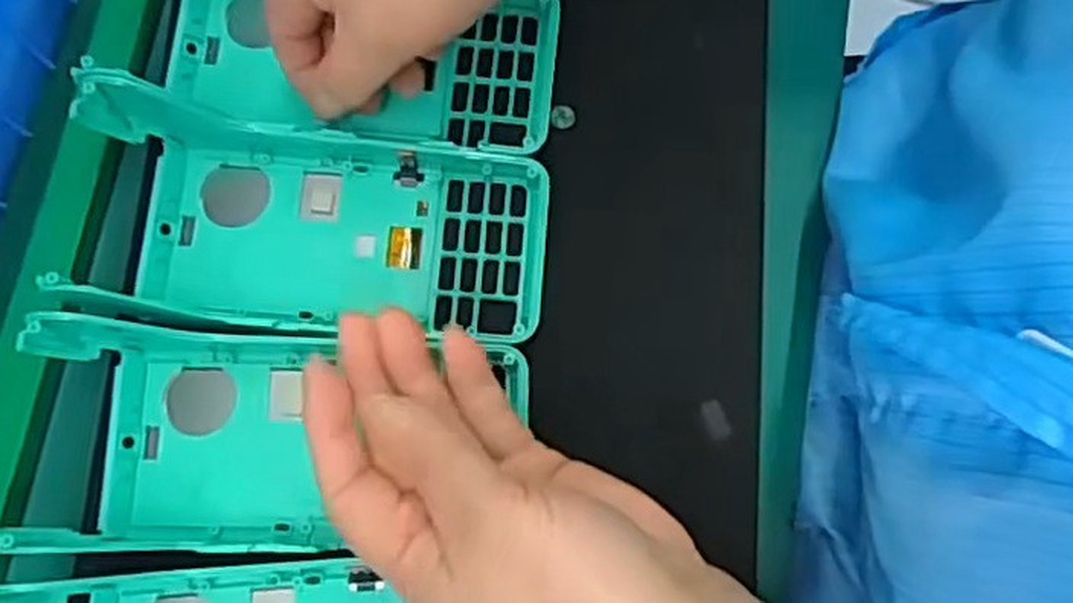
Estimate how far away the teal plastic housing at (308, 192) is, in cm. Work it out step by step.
Edge pixels: (69, 114), (545, 224)
True size ≈ 18.0 cm
Size in pixels = √((545 - 69)² + (224 - 114)²) = 489 px
Focal length ≈ 940 px
Distance from the camera = focal length × true size / size in pixels = 940 × 18.0 / 489 = 34.6 cm
